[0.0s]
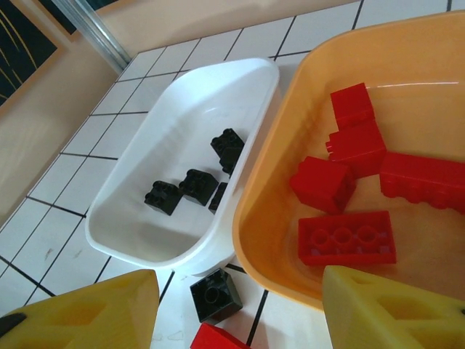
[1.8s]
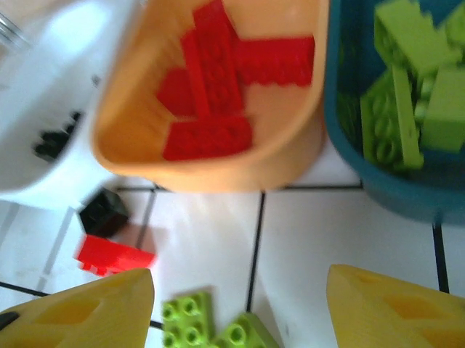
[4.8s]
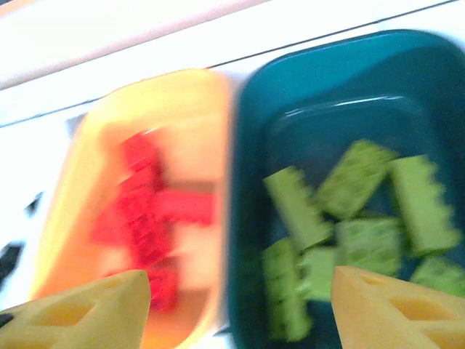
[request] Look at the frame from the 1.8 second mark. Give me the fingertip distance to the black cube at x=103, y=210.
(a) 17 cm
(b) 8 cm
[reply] (a)
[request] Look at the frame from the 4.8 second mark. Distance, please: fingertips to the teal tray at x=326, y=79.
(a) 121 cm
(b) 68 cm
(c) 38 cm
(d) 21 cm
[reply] (d)
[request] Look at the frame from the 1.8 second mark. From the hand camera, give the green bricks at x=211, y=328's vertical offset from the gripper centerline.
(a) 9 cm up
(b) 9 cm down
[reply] (b)
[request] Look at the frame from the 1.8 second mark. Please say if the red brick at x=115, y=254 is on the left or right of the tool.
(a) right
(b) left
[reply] (b)
